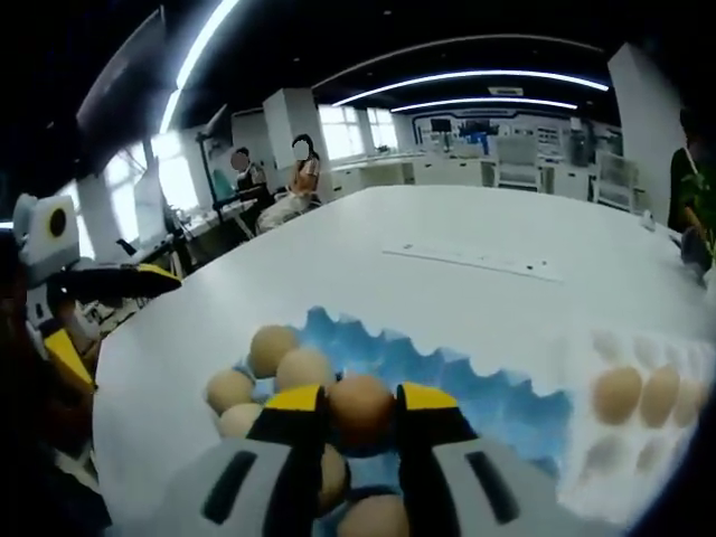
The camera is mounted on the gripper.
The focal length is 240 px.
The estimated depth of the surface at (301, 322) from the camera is 0.27 m.
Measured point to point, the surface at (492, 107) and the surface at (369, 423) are 7.82 m apart.
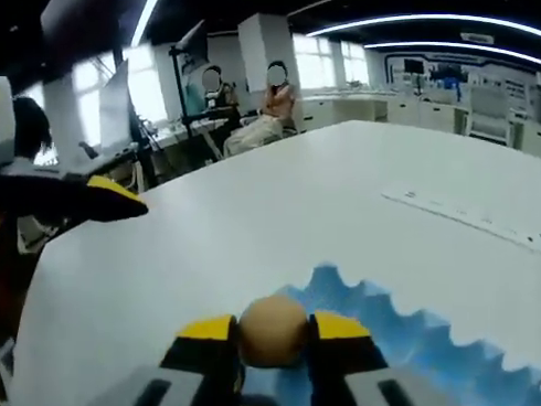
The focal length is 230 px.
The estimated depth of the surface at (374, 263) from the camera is 0.20 m.
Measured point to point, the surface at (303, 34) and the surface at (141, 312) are 6.22 m apart.
